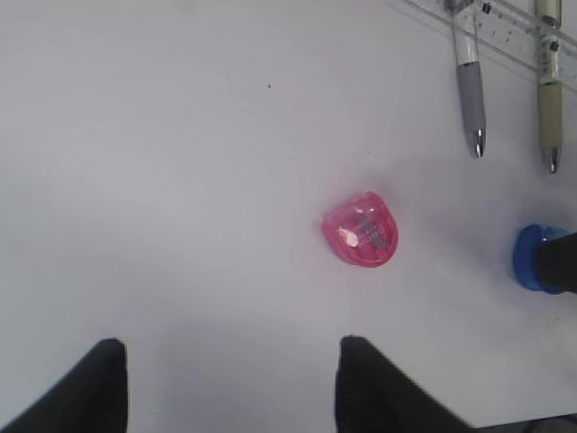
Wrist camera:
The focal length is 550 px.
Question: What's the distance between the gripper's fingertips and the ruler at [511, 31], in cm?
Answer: 31.7 centimetres in a straight line.

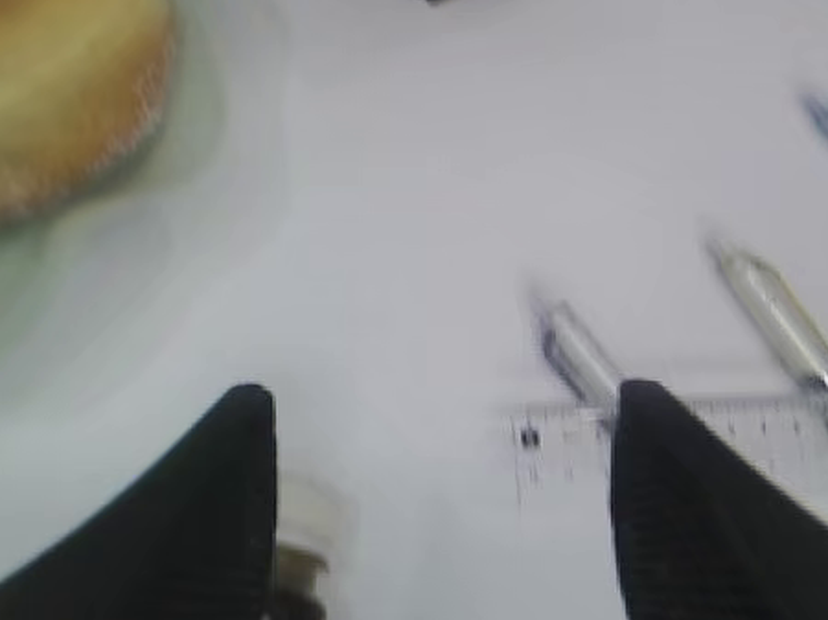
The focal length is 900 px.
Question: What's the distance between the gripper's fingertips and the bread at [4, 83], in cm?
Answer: 15.8 centimetres in a straight line.

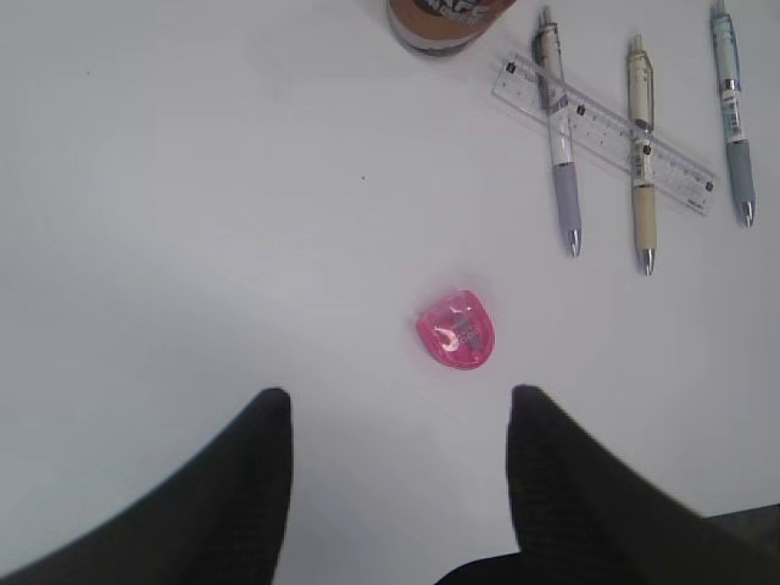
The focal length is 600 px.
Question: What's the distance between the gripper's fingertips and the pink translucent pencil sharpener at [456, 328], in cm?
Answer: 20.7 centimetres in a straight line.

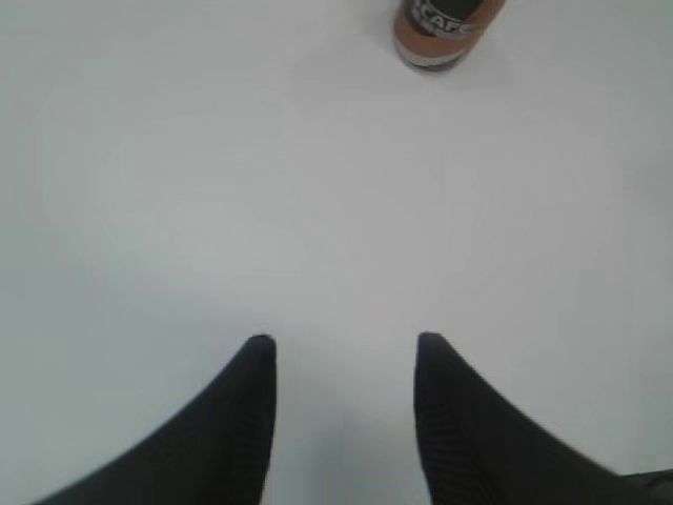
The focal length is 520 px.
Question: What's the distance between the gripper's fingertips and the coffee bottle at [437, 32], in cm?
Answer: 26.5 centimetres in a straight line.

